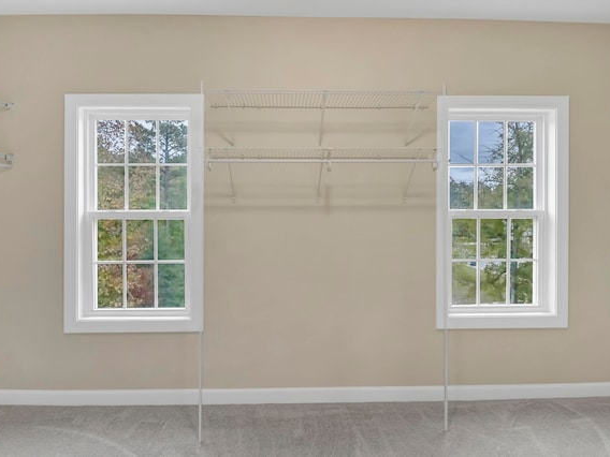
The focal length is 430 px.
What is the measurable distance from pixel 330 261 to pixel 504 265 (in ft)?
4.01

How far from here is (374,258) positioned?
9.22ft

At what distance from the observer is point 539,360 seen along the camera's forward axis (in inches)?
112

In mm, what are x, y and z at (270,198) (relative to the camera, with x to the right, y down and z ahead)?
(-225, -192, 2790)

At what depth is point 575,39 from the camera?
2822mm

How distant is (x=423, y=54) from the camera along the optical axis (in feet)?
9.18

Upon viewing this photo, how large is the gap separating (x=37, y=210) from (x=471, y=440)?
2.96 meters

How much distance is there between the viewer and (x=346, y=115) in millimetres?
2792

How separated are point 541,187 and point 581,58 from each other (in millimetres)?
882

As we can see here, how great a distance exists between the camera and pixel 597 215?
2844 millimetres

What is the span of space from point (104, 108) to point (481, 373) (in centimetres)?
301

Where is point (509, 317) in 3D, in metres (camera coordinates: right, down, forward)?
(1.36, 0.59, 2.83)

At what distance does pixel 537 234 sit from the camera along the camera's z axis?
291 cm

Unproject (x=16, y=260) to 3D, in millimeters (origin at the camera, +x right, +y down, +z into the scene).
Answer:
(-1851, 203, 2791)

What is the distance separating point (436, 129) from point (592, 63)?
1145 millimetres

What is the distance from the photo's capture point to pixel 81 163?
9.20 feet

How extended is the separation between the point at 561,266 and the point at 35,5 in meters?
3.73

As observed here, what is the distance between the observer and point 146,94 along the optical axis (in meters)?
2.76
